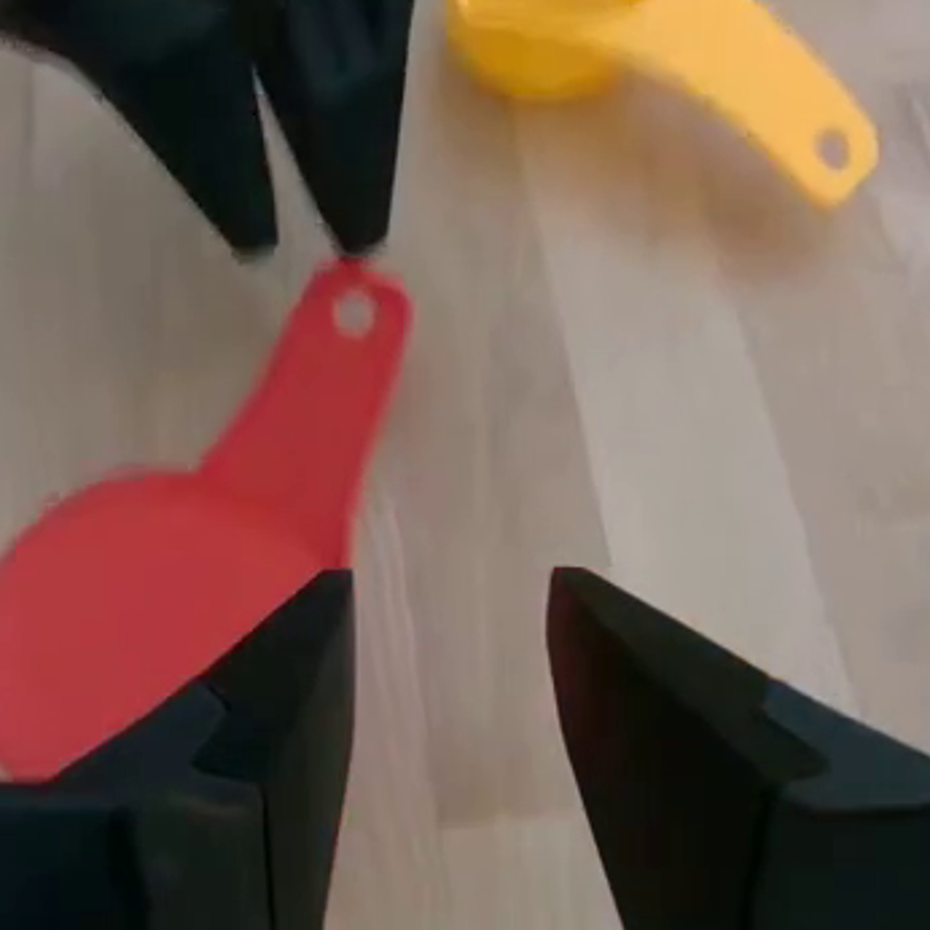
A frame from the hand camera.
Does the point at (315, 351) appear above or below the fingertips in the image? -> Above.
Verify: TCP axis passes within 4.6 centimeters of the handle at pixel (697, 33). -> No.
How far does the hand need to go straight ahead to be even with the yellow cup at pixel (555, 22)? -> 15.0 centimeters.
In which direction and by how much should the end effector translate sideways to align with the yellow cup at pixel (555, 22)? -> 3.8 centimeters right.
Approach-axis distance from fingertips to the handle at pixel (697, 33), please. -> 14.6 centimeters.
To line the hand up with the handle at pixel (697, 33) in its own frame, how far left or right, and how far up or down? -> 7.3 centimeters right; 7.9 centimeters up.
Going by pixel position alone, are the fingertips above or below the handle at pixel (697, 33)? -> Below.
